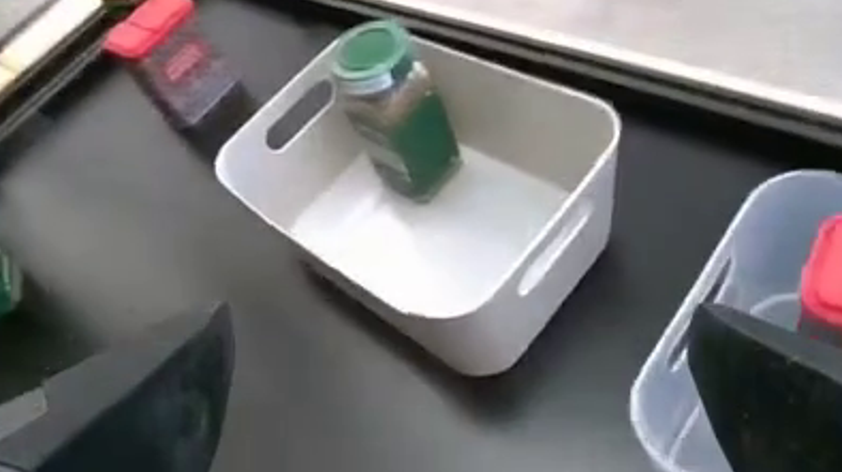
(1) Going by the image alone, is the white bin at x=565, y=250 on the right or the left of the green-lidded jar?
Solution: right
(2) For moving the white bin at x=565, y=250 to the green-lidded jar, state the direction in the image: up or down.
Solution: up
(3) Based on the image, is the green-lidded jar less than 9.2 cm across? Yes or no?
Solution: yes
